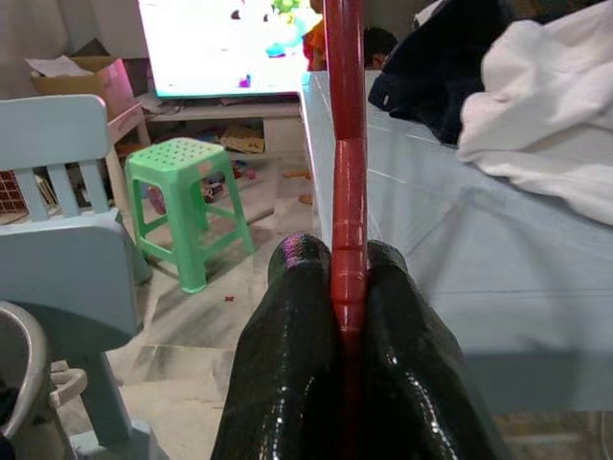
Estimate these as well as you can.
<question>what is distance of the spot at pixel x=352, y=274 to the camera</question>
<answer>2.8 inches.</answer>
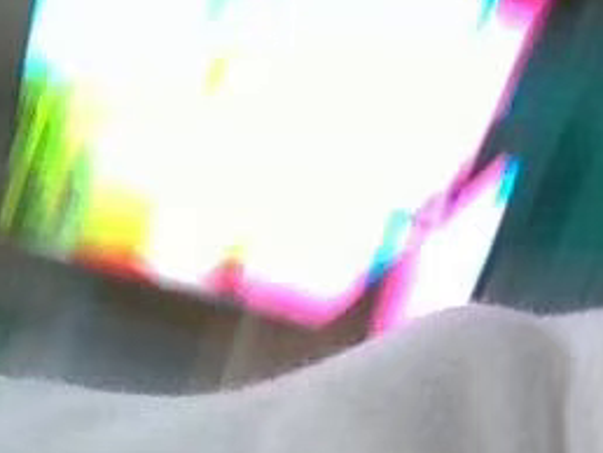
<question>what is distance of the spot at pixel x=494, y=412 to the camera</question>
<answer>2.5 inches.</answer>
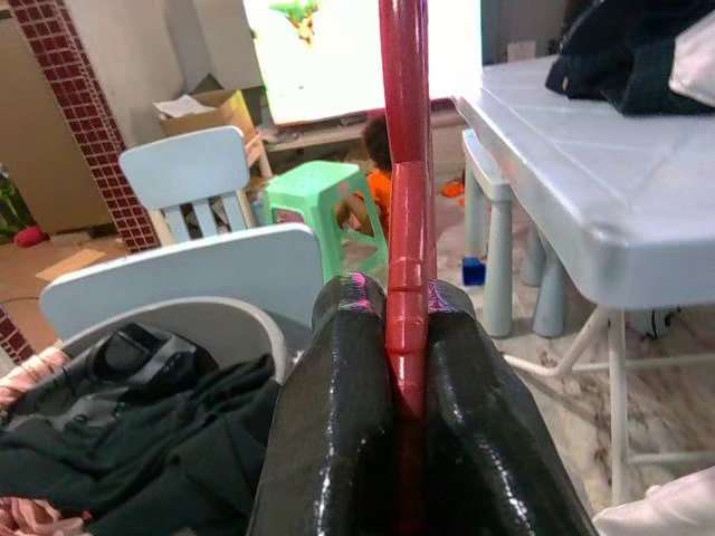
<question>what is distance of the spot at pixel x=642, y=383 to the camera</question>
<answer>41.4 inches.</answer>
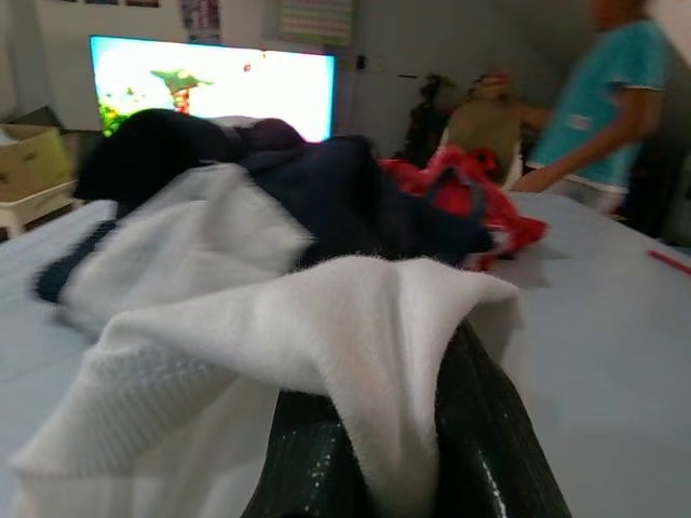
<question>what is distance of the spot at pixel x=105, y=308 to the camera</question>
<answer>8.7 inches.</answer>
